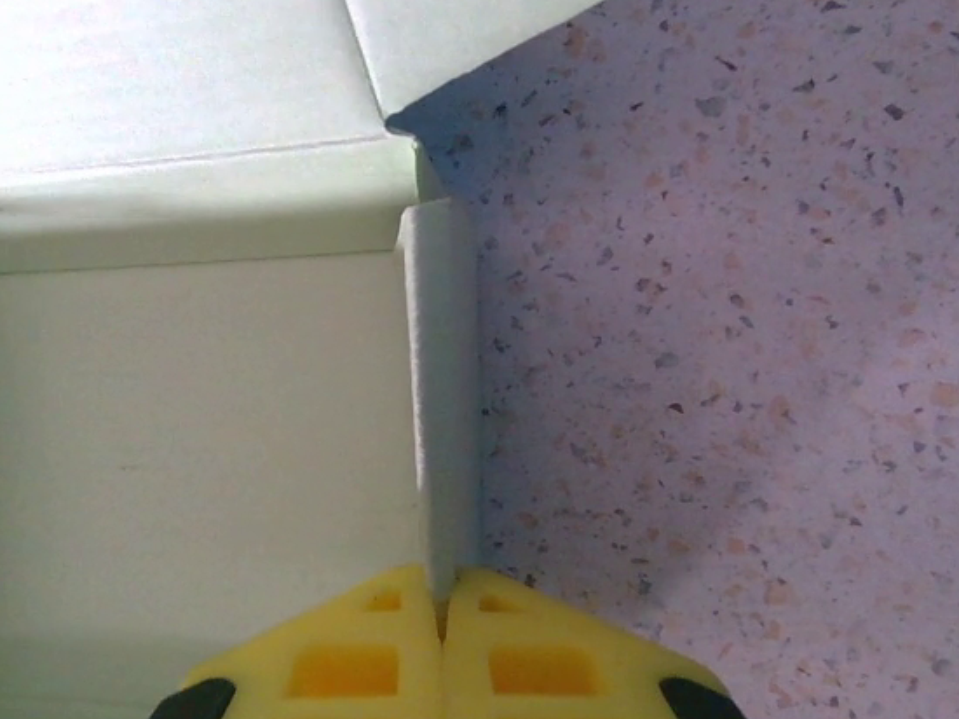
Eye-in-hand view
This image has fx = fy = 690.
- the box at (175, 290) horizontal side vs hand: left
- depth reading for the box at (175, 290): 13.3 cm
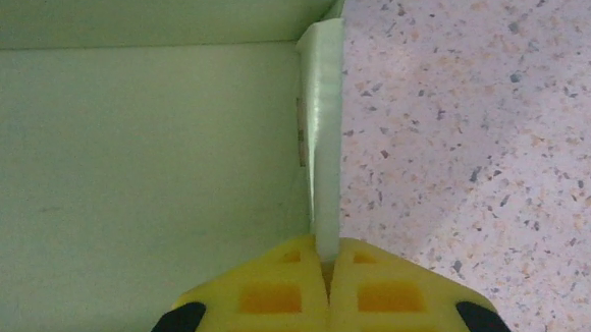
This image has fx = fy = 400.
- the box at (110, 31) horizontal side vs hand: left
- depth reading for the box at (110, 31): 10.1 cm
